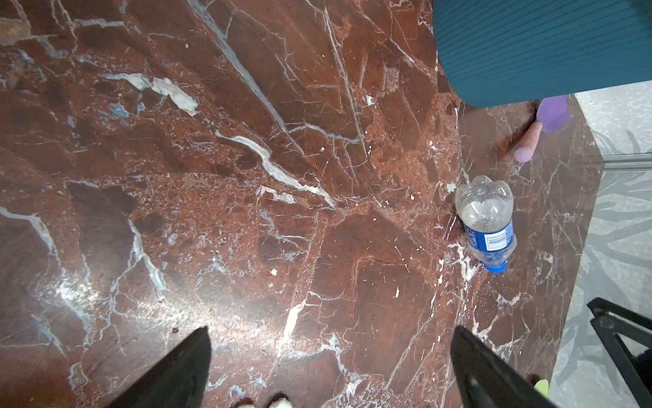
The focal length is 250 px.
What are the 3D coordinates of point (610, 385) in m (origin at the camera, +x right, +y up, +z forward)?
(0.636, -0.378, 0.549)

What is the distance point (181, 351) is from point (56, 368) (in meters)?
0.17

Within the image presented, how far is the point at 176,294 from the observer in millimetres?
196

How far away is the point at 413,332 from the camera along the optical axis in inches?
13.05

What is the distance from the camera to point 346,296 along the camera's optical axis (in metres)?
0.28

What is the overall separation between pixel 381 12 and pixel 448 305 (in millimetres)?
369

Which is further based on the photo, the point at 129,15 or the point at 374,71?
the point at 374,71

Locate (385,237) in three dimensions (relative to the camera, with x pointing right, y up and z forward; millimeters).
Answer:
(71, -37, 295)

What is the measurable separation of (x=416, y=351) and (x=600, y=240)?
0.69m

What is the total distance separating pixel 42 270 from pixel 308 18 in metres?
0.27

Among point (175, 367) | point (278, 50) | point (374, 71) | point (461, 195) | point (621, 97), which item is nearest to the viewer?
point (175, 367)

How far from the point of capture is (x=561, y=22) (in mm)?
214

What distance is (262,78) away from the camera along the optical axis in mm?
215

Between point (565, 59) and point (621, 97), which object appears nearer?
point (565, 59)

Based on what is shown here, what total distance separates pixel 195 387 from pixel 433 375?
1.250ft

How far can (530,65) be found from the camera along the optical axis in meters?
0.26

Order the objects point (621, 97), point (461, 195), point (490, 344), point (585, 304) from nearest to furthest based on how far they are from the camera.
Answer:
point (461, 195)
point (490, 344)
point (621, 97)
point (585, 304)

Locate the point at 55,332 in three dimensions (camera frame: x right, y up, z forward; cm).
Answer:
(-17.5, -7.8, 16.5)

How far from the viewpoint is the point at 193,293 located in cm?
20.2

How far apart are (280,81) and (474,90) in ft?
0.85

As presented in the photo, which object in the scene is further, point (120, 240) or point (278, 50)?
point (278, 50)

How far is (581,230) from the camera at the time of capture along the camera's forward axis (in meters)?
0.61

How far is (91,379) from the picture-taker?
0.576ft
